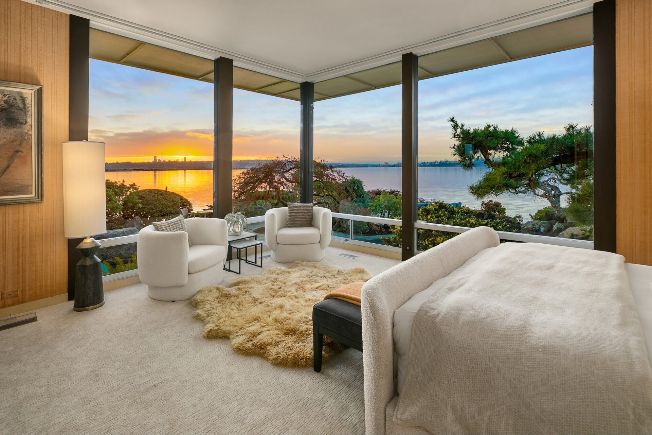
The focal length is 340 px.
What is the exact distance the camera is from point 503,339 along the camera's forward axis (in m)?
1.21

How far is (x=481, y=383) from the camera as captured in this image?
1182 mm

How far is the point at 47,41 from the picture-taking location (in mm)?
3275

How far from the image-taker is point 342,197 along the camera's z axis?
19.6 ft

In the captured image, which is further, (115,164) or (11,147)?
(115,164)

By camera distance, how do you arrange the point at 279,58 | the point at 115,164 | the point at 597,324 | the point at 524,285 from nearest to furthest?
1. the point at 597,324
2. the point at 524,285
3. the point at 115,164
4. the point at 279,58

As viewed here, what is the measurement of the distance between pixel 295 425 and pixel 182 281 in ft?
6.84

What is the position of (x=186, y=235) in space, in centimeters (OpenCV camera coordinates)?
(-138, 18, 334)

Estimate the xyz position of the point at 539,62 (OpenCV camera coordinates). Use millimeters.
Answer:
(2350, -1708, 3721)

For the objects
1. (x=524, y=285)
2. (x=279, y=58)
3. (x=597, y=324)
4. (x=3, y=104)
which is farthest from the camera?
(x=279, y=58)

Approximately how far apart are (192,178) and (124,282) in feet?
5.10

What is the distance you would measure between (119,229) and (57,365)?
191 centimetres

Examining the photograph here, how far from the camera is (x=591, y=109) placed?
3408mm

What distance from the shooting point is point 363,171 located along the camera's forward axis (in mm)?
5660

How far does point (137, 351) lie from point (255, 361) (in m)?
0.92

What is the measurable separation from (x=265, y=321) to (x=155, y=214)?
2.32m

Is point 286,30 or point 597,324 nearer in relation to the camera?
point 597,324

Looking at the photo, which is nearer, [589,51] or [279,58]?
[589,51]

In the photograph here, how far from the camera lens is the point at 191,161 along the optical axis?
4.64 meters

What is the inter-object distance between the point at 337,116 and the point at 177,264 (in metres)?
3.81

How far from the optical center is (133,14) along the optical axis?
362 centimetres

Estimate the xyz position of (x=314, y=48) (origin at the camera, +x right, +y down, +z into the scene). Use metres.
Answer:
(-0.16, -2.31, 4.63)

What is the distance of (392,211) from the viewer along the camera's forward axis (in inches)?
207
